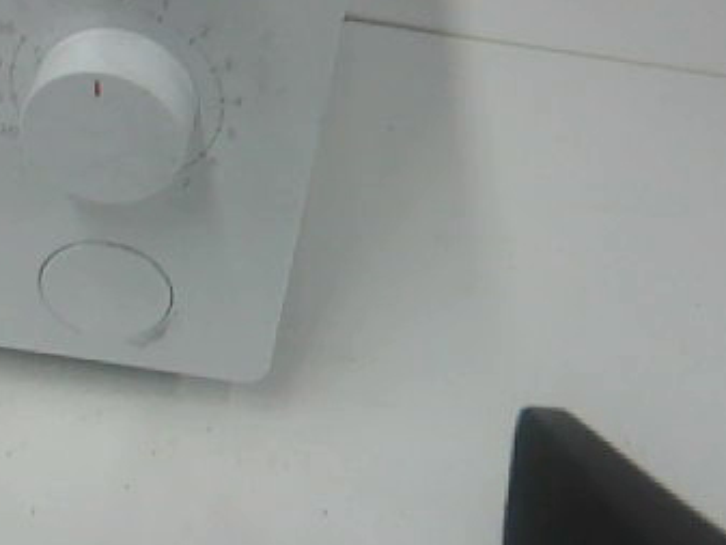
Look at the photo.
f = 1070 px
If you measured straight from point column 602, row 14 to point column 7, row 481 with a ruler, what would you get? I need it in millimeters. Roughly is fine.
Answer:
Approx. 385 mm.
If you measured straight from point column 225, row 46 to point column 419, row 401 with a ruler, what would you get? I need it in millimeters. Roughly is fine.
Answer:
Approx. 143 mm.
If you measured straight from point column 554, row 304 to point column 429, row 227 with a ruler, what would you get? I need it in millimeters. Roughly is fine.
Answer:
Approx. 52 mm.
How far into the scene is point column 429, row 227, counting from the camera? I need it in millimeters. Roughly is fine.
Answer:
Approx. 394 mm.
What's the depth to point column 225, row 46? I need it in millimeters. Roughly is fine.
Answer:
Approx. 228 mm.
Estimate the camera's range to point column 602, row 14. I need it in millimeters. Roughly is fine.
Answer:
Approx. 545 mm.
